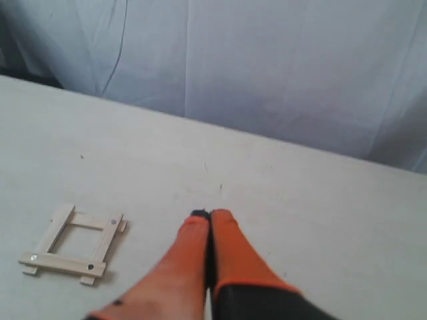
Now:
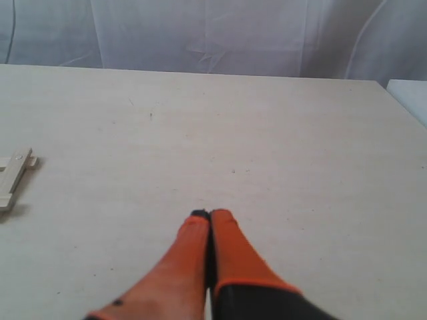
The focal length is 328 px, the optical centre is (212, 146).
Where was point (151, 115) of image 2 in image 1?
[221, 186]
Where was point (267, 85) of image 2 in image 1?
[334, 167]
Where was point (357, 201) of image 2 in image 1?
out of view
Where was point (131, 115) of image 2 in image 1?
[205, 183]
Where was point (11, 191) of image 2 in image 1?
[104, 258]
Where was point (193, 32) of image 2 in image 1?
[273, 94]
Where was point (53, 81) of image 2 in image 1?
[144, 129]
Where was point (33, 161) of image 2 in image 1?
[123, 226]
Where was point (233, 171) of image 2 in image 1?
[286, 273]
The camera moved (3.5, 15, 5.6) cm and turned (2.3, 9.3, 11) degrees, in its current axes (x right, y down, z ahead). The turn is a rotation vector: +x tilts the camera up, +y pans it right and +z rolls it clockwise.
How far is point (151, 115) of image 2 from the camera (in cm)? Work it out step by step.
Match in image 1: (221, 186)
Lens distortion: small
Without the rotation = (221, 186) rotated by (-2.3, -9.3, -11) degrees = (177, 202)
Shift in y = 202 - 115 = 87 px
Pixels from centre = 202 - 146 = 56 px
Depth = (focal length * move down - pixels from centre * move ahead) / shift = (328 * 15 - 56 * 5.6) / 87 = (4920 - 313.6) / 87 = 4606.4 / 87 = 52.9 cm
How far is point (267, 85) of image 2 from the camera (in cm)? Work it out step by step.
Match in image 1: (334, 167)
Lens distortion: small
Without the rotation = (334, 167) rotated by (-2.3, -9.3, -11) degrees = (280, 161)
Shift in y = 161 - 85 = 76 px
Pixels from centre = 161 - 146 = 15 px
Depth = (focal length * move down - pixels from centre * move ahead) / shift = (328 * 15 - 15 * 5.6) / 76 = (4920 - 84) / 76 = 4836 / 76 = 63.6 cm
